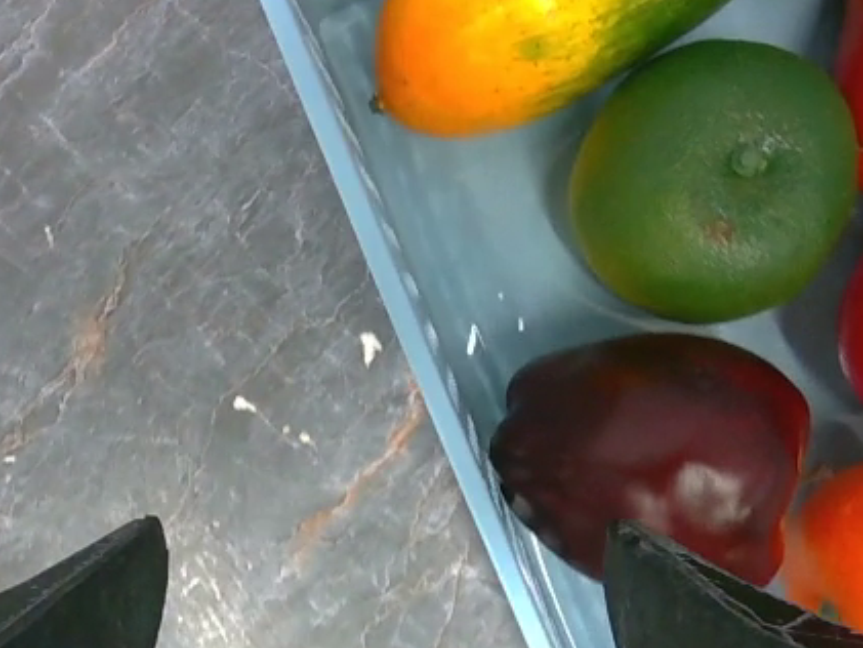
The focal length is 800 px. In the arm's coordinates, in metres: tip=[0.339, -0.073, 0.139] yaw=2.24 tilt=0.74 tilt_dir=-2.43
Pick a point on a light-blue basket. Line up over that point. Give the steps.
Light-blue basket: pixel (433, 232)
Where the gripper would land: (398, 434)
Offset right in the picture ≈ 0.012 m
Offset up in the picture ≈ 0.067 m
Picture right, in the arm's axes = (cos(yaw), sin(yaw)) = (cos(2.24), sin(2.24)) = (-0.620, 0.784)
Picture up, in the arm's axes = (-sin(yaw), cos(yaw)) = (-0.784, -0.620)
Move = offset right * picture right + offset up * picture up = 0.012 * (-0.620, 0.784) + 0.067 * (-0.784, -0.620) = (-0.060, -0.032) m
Goal = tip + move = (0.339, -0.073) + (-0.060, -0.032) = (0.279, -0.105) m
Distance to move = sqrt((-0.060)^2 + (-0.032)^2) = 0.068 m
Lined up before moving (within 0.02 m)? 0.068 >= 0.02, so no
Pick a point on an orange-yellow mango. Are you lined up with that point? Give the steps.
Orange-yellow mango: pixel (546, 15)
Where the gripper would land: (398, 434)
Offset right in the picture ≈ 0.038 m
Offset up in the picture ≈ 0.113 m
Picture right, in the arm's axes = (cos(yaw), sin(yaw)) = (cos(2.24), sin(2.24)) = (-0.620, 0.784)
Picture up, in the arm's axes = (-sin(yaw), cos(yaw)) = (-0.784, -0.620)
Move = offset right * picture right + offset up * picture up = 0.038 * (-0.620, 0.784) + 0.113 * (-0.784, -0.620) = (-0.112, -0.040) m
Goal = tip + move = (0.339, -0.073) + (-0.112, -0.040) = (0.227, -0.113) m
Distance to move = sqrt((-0.112)^2 + (-0.040)^2) = 0.119 m
Lined up (within 0.02 m)? 0.119 >= 0.02, so no
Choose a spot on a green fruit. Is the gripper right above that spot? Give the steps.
Green fruit: pixel (718, 175)
Where the gripper would land: (398, 434)
Offset right in the picture ≈ 0.084 m
Offset up in the picture ≈ 0.075 m
Picture right, in the arm's axes = (cos(yaw), sin(yaw)) = (cos(2.24), sin(2.24)) = (-0.620, 0.784)
Picture up, in the arm's axes = (-sin(yaw), cos(yaw)) = (-0.784, -0.620)
Move = offset right * picture right + offset up * picture up = 0.084 * (-0.620, 0.784) + 0.075 * (-0.784, -0.620) = (-0.111, 0.019) m
Goal = tip + move = (0.339, -0.073) + (-0.111, 0.019) = (0.228, -0.054) m
Distance to move = sqrt((-0.111)^2 + 0.019^2) = 0.113 m
Lined up (within 0.02 m)? 0.113 >= 0.02, so no
